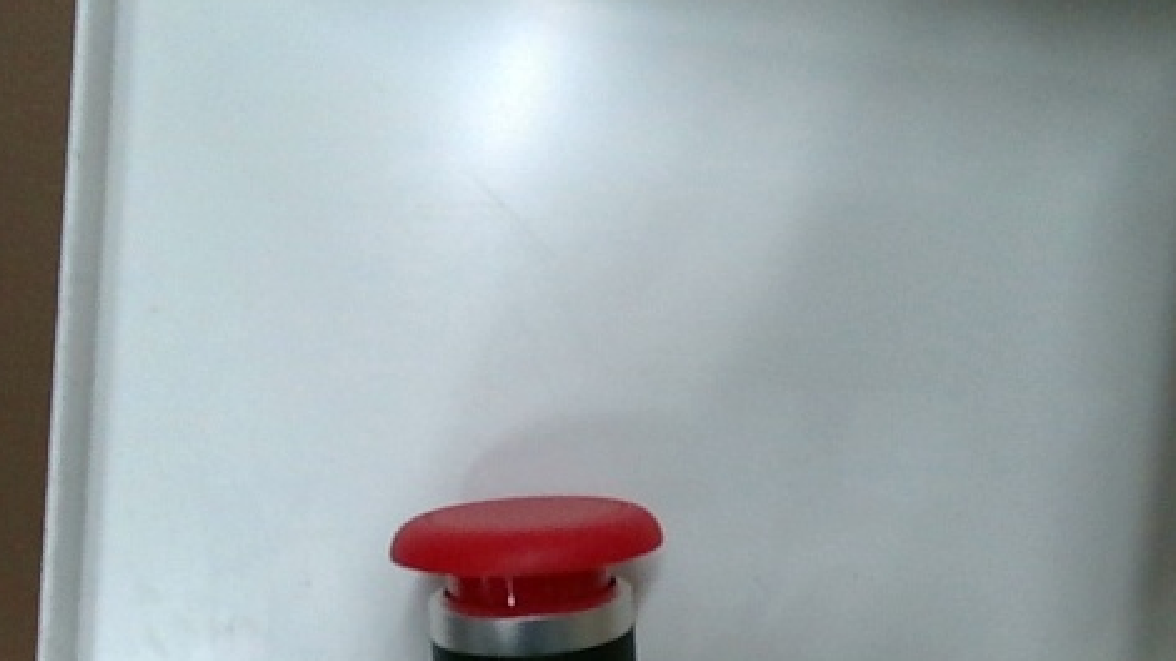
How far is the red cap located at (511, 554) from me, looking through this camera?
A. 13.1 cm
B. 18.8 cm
A
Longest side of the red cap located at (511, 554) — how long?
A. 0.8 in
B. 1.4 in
B
